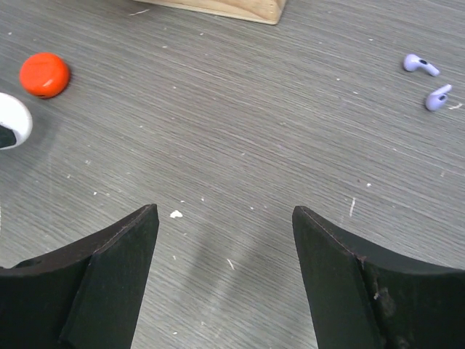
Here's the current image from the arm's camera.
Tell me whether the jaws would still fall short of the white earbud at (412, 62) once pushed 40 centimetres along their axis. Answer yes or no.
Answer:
no
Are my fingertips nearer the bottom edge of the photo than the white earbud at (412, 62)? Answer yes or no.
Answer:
yes
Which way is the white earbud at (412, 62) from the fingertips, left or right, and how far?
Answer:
right by 17.4 centimetres
